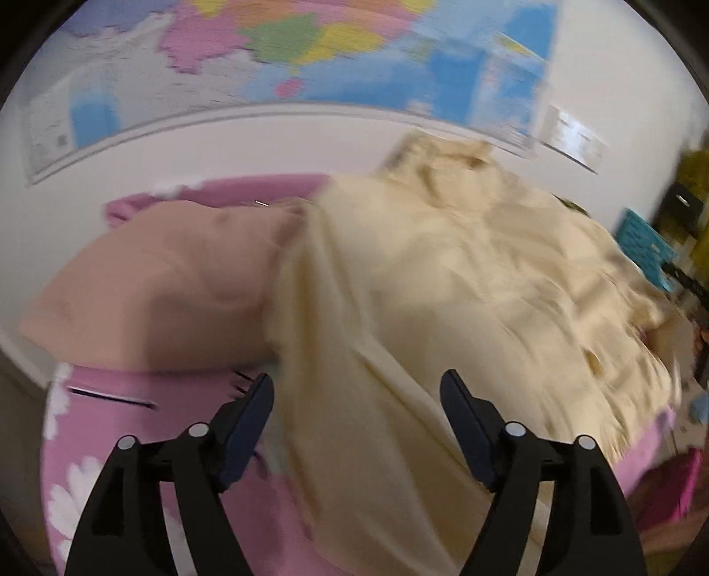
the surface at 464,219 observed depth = 36.1 cm
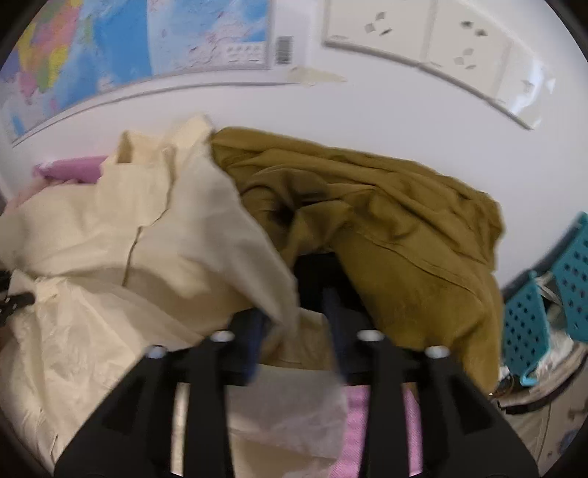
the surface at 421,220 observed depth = 15.3 cm
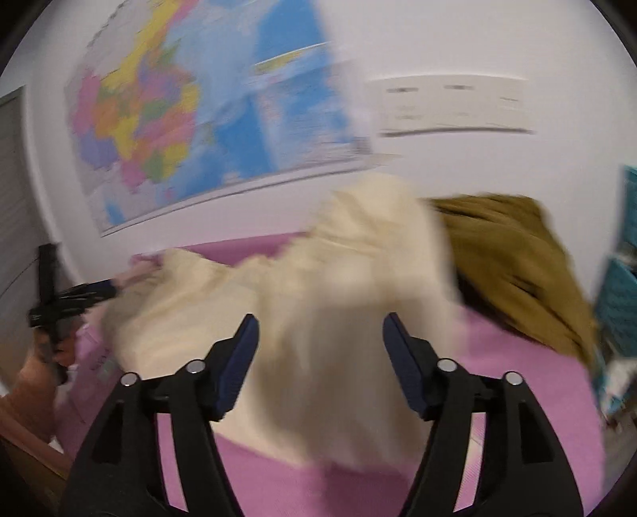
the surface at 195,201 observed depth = 44.7 cm
